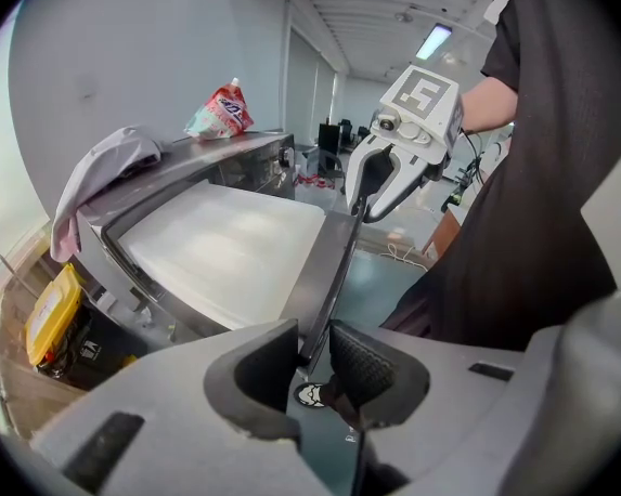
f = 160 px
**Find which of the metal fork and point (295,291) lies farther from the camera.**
This image doesn't seem to have a metal fork in it.

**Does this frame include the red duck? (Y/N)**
N

